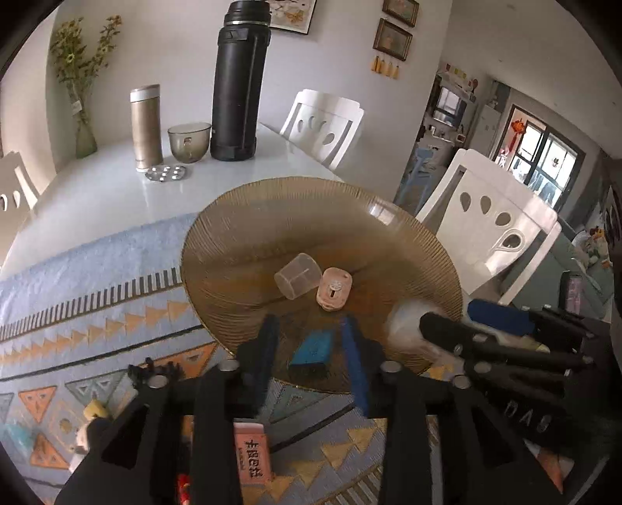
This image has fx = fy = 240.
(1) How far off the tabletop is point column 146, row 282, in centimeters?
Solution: About 0.0 cm.
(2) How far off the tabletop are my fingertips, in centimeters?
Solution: About 8.9 cm.
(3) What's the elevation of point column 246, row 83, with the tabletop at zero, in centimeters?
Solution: About 18.1 cm.
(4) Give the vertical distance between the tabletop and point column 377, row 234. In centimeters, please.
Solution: About 3.7 cm.
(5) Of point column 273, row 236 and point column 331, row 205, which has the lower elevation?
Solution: Point column 273, row 236.
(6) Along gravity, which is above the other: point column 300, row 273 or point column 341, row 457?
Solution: Point column 300, row 273.
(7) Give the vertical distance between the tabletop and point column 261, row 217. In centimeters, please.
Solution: About 4.2 cm.
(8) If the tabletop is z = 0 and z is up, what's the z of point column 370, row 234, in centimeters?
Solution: About 3.3 cm.
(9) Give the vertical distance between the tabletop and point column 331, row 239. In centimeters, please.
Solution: About 1.5 cm.
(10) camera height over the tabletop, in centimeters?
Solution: About 20.2 cm.
